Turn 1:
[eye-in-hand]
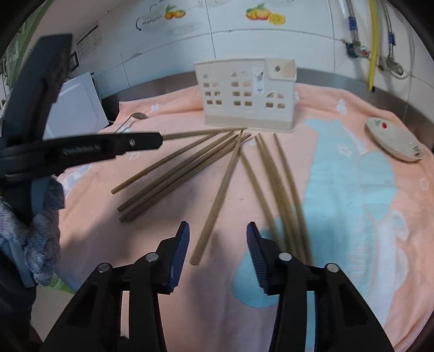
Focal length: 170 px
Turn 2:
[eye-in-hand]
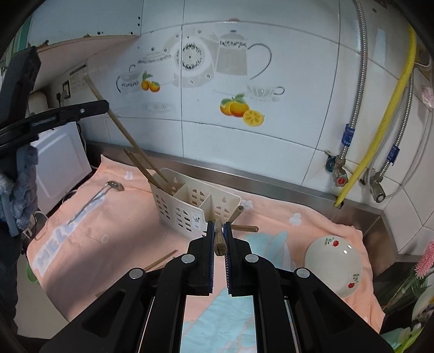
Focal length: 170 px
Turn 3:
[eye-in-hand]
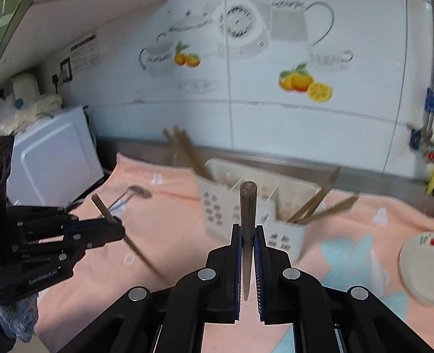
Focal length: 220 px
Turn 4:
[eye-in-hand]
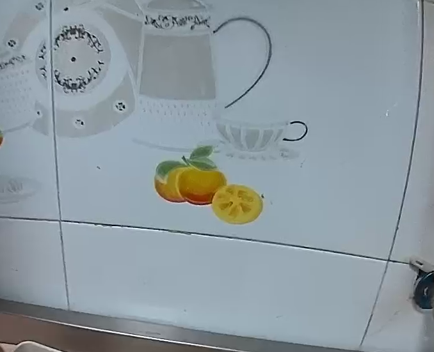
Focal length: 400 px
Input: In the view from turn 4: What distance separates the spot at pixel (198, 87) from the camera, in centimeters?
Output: 33.6cm
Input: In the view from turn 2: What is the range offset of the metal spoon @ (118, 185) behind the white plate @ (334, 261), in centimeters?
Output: 16.3cm
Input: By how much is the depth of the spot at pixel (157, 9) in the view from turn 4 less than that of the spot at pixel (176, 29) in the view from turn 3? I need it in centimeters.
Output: 6.6cm
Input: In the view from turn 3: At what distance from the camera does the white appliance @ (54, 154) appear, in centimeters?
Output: 48.4cm
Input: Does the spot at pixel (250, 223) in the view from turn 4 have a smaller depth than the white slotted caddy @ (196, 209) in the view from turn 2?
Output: No
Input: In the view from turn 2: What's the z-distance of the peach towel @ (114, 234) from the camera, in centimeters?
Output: 37.7cm
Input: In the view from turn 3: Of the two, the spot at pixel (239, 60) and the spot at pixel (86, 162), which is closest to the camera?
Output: The spot at pixel (239, 60)
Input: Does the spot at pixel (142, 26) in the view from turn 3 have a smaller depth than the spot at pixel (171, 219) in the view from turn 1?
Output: No
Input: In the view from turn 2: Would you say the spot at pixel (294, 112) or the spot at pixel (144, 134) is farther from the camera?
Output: The spot at pixel (144, 134)
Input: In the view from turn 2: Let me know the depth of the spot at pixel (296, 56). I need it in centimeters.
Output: 22.1cm
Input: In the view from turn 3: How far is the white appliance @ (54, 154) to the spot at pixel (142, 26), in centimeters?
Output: 39.7cm
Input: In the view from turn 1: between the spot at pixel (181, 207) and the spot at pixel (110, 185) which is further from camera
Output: The spot at pixel (110, 185)
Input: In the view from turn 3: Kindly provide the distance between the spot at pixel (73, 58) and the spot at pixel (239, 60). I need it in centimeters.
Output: 59.9cm
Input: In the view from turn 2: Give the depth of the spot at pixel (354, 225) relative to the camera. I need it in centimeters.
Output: 36.4cm
